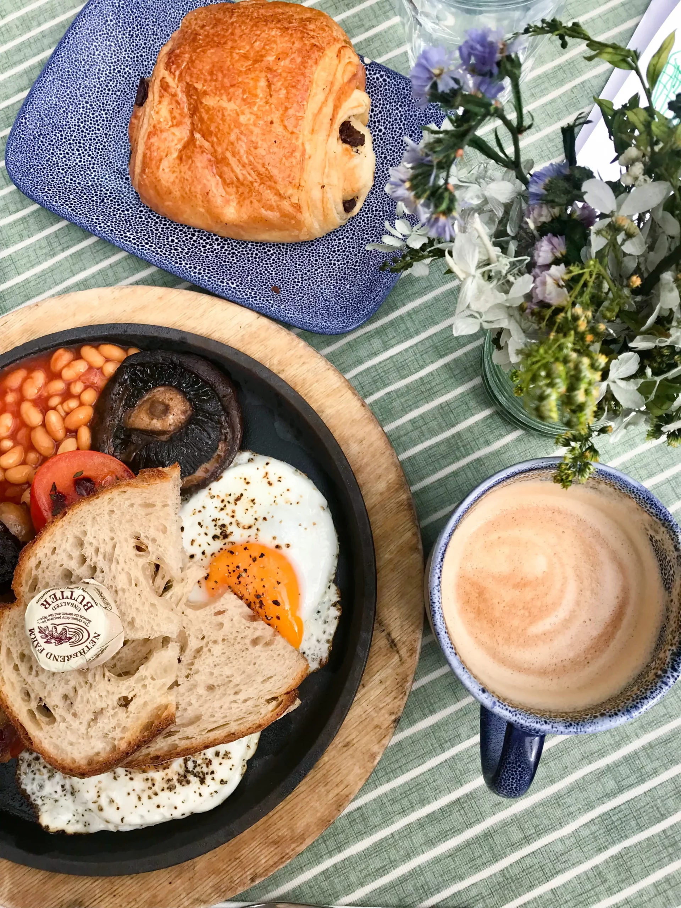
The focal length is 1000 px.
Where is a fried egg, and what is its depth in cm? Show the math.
Pixel: (133, 790)
Endpoints: (31, 803), (242, 775)
Span in the image = √((242 − 31)² + (803 − 775)²) = 213 px
Real span ≈ 8.3 cm
Depth = focal length × real span / span in the image = 1000 × 8.3 / 213 = 39.0 cm
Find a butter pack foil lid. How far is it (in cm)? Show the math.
Pixel: (73, 626)
Endpoints: (27, 634), (120, 619)
Span in the image = √((120 − 27)² + (634 − 619)²) = 94 px
Real span ≈ 3.3 cm
Depth = focal length × real span / span in the image = 1000 × 3.3 / 94 = 35.1 cm
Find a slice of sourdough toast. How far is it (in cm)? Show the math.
Pixel: (225, 682)
Endpoints: (140, 767), (267, 626)
Span in the image = √((267 − 140)² + (767 − 626)²) = 190 px
Real span ≈ 7.3 cm
Depth = focal length × real span / span in the image = 1000 × 7.3 / 190 = 38.4 cm
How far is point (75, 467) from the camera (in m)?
0.395
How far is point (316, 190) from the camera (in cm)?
39.7
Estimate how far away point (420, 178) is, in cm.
26.0
